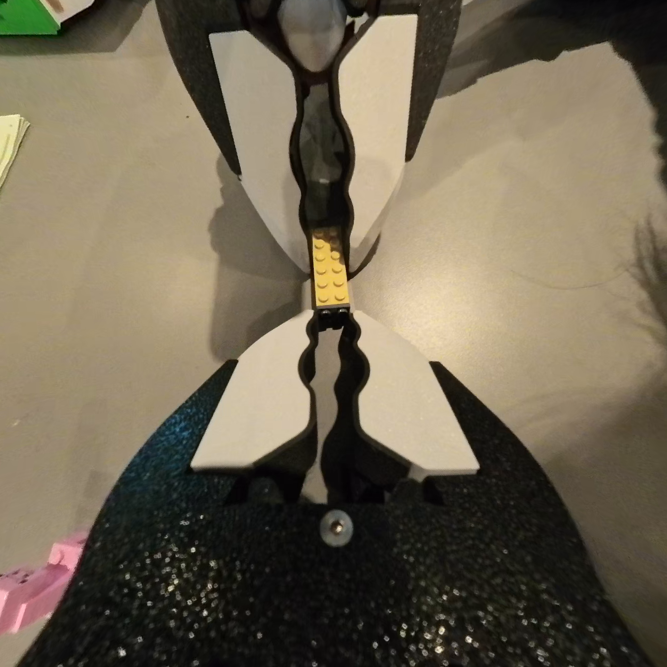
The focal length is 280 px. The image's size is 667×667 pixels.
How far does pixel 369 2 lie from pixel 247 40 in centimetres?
4.2

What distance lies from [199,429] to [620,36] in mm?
337

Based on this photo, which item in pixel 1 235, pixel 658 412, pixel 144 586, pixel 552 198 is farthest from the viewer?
pixel 1 235

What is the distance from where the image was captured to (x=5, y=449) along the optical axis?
0.143 meters

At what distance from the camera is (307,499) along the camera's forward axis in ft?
0.415

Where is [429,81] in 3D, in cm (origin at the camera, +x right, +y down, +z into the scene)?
(3.4, -8.9, 9.9)

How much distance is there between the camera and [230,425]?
72mm

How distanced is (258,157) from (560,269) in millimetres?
157

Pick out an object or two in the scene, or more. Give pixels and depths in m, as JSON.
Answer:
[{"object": "yellow plate", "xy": [330, 274], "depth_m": 0.141}, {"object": "green box", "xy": [25, 18], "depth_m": 0.222}]

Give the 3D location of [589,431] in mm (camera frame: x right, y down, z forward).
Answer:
(114, 44, 125)

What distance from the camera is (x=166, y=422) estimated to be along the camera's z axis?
7.3 centimetres

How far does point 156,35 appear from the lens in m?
0.226

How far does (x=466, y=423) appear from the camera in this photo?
0.074 m

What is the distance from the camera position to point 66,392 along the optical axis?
0.149 m

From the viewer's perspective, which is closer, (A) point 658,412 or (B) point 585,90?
(A) point 658,412

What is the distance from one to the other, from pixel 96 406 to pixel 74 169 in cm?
16.8

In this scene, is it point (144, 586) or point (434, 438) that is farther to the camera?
point (434, 438)

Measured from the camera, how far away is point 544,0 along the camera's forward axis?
20.1cm
